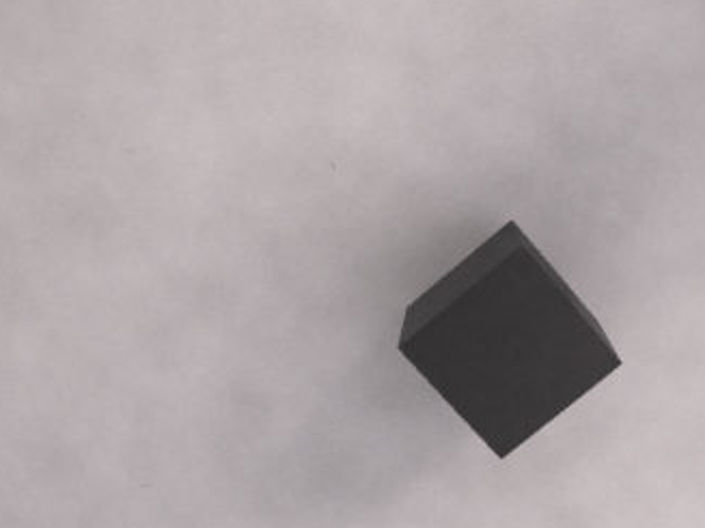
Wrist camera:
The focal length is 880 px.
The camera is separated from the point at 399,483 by 25.7cm.
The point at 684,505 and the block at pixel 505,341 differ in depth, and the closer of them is the block at pixel 505,341.
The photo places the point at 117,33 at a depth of 24.0cm.
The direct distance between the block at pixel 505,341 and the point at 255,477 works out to 9.9cm.
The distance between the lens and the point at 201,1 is 23.5cm.
